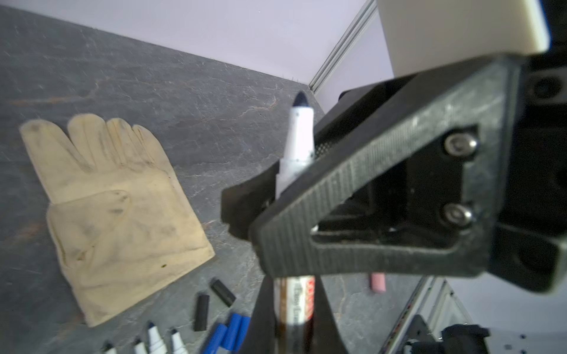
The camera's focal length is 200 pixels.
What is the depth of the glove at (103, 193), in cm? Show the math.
Actual size ~ 23.7 cm
Opposite edges: (68, 122), (153, 292)
Size in the image = sqrt((153 - 68)**2 + (292 - 122)**2) = 190 px
Distance = focal length * actual size / size in the image = 200 * 23.7 / 190 = 24.9 cm
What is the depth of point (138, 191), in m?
0.270
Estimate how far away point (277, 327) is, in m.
0.061
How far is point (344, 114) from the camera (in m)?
0.079
